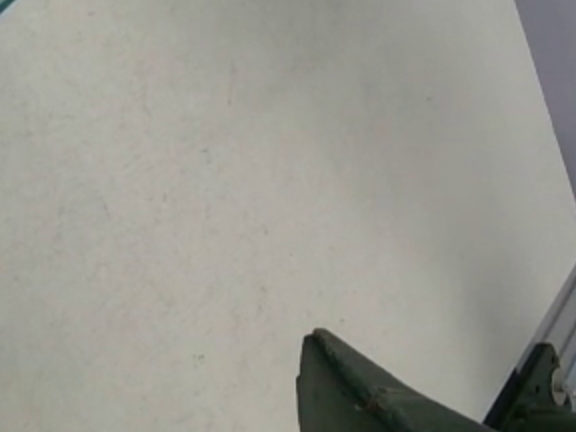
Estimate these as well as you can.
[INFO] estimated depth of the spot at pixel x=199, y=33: 39.3 cm
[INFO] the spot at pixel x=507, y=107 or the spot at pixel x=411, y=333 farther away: the spot at pixel x=507, y=107
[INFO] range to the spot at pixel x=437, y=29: 59.4 cm
